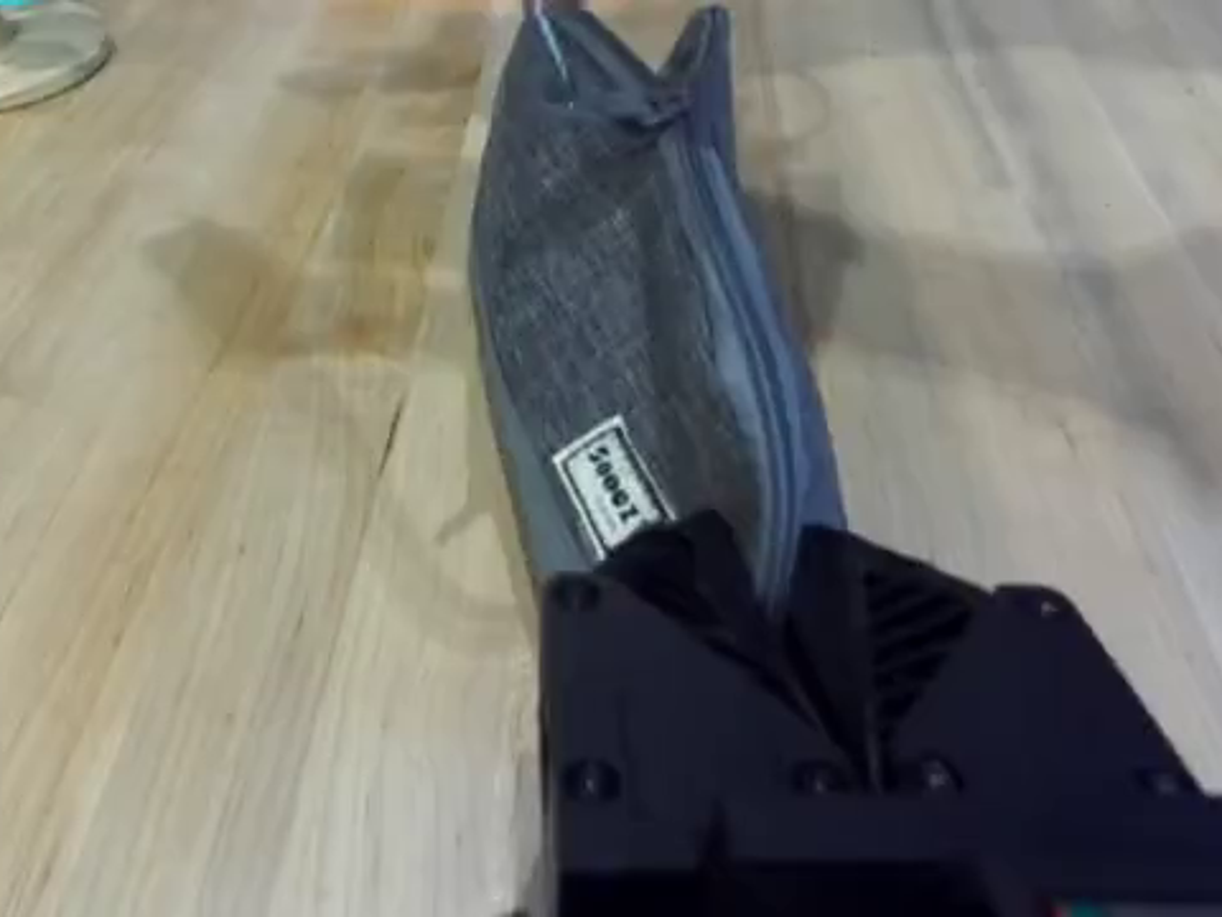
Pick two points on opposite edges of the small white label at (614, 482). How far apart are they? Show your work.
Real size ≈ 1.8 cm
Edge pixels: (575, 504), (642, 468)
Size in the image = √((642 − 575)² + (504 − 468)²) = 76 px
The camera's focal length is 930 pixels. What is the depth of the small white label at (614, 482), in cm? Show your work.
Distance = focal length × real size / size in the image = 930 × 1.8 / 76 = 22.0 cm
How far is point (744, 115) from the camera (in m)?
0.412
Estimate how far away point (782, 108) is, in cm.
41.7
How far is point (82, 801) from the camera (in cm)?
21.6
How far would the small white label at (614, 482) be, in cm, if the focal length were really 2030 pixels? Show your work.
Distance = focal length × real size / size in the image = 2030 × 1.8 / 76 = 48.1 cm
